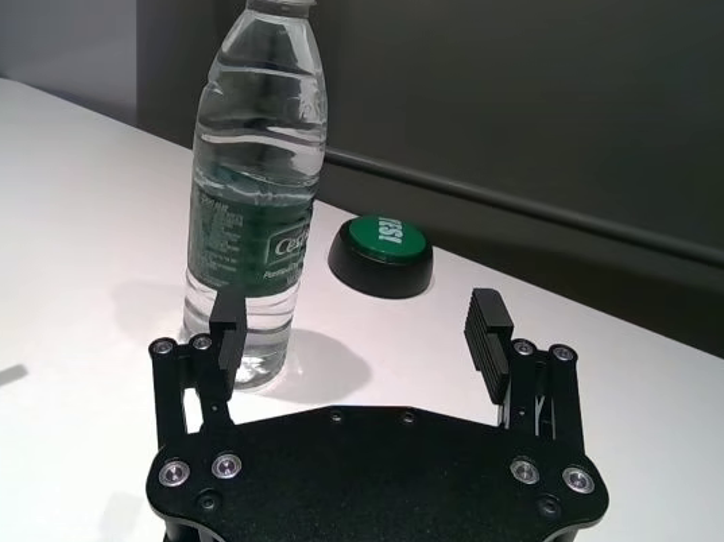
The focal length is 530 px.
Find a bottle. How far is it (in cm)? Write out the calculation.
Location: (260, 115)
Endpoints: (195, 158), (319, 175)
Span in pixels = √((319 − 195)² + (175 − 158)²) = 125 px
Actual span ≈ 5.8 cm
Distance from the camera = focal length × actual span ÷ span in pixels = 530 × 5.8 ÷ 125 = 24.6 cm
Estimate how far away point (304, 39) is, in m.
0.228
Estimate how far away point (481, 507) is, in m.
0.096
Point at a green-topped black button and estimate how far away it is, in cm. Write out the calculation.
Location: (380, 256)
Endpoints: (333, 244), (431, 269)
Span in pixels = √((431 − 333)² + (269 − 244)²) = 101 px
Actual span ≈ 8.0 cm
Distance from the camera = focal length × actual span ÷ span in pixels = 530 × 8.0 ÷ 101 = 42.0 cm
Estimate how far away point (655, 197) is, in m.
0.839
